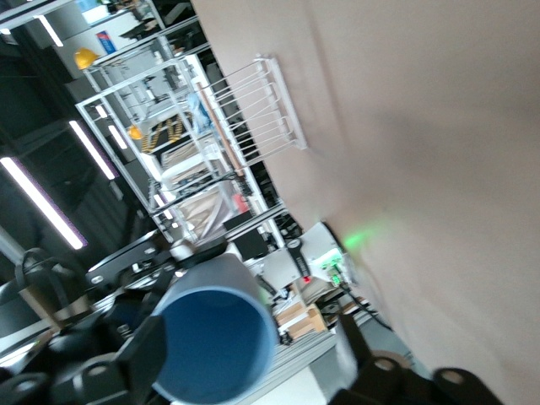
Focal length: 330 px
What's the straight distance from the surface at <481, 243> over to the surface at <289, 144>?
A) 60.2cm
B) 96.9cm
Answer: A
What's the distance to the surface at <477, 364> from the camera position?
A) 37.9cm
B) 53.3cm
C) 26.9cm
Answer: B
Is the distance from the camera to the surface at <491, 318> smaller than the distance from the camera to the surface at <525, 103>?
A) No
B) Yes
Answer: A
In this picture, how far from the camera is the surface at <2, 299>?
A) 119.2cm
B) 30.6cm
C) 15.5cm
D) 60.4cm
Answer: B
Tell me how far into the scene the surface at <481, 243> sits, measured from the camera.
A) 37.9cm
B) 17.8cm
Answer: A
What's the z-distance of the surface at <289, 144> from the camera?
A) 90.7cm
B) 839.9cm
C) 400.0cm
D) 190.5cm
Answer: A
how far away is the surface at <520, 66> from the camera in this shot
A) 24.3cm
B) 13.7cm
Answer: A
